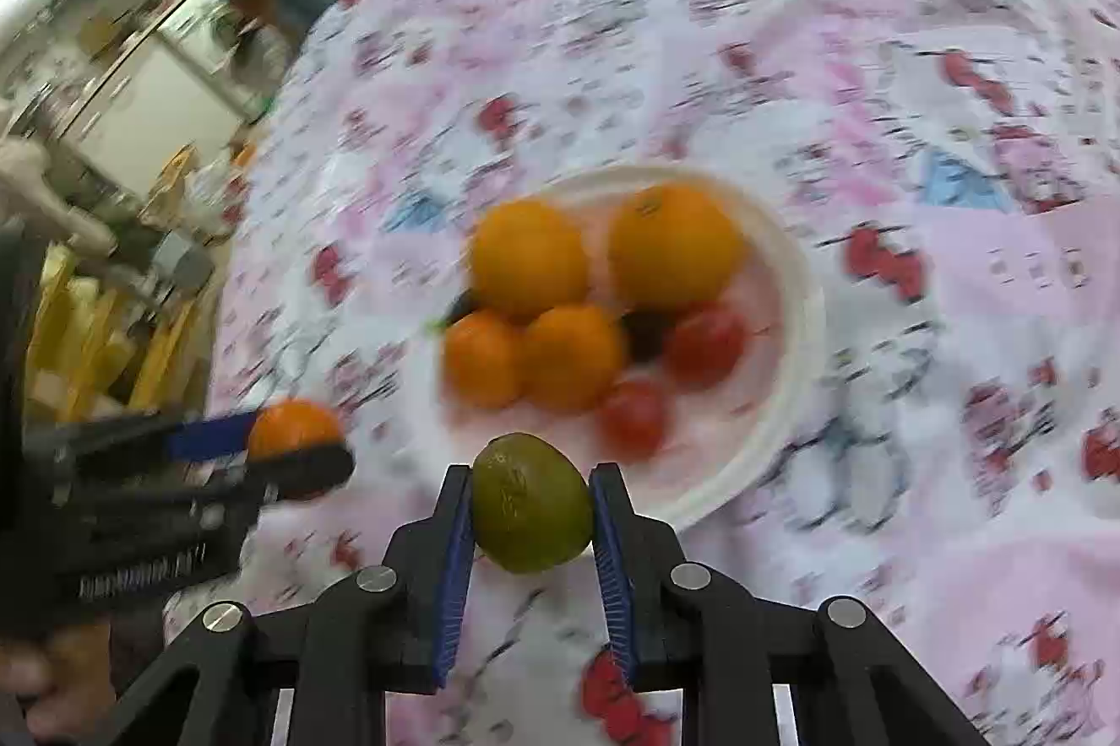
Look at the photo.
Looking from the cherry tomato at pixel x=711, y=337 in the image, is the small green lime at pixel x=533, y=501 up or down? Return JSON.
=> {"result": "down"}
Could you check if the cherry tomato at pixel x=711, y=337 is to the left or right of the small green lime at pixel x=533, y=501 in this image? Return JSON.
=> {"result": "right"}
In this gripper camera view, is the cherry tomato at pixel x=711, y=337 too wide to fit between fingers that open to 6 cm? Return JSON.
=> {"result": false}
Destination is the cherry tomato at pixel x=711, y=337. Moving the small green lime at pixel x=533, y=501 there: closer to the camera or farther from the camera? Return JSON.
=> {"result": "farther"}
